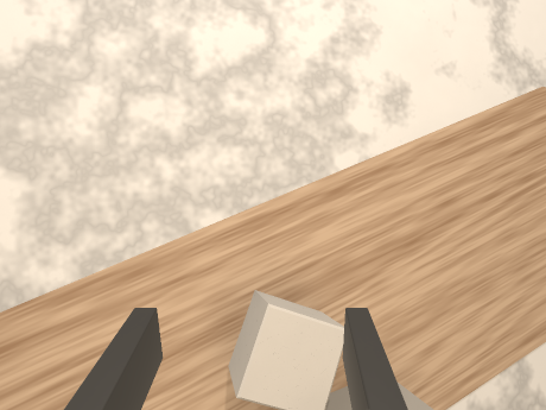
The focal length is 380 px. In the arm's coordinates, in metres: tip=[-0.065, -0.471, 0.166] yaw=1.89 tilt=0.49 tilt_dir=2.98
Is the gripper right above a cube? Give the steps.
Cube: at (286, 354)
Going straight down, the gripper lands at: (217, 271)
Gap right in the image ~ 0.037 m
Gap up in the image ~ -0.042 m
Image right, in the arm's axes = (cos(yaw), sin(yaw)) = (cos(1.89), sin(1.89)) = (-0.314, 0.949)
Image up, in the arm's axes = (-sin(yaw), cos(yaw)) = (-0.949, -0.314)
Move = gap right * image right + gap up * image up = 0.037 * (-0.314, 0.949) + (-0.042) * (-0.949, -0.314) = (0.028, 0.048) m
New position = tip + move = (-0.065, -0.471) + (0.028, 0.048) = (-0.037, -0.423) m
Length of the move = sqrt(0.028**2 + 0.048**2) = 0.056 m
Lined up (within 0.02 m)? 0.056 >= 0.02, so no
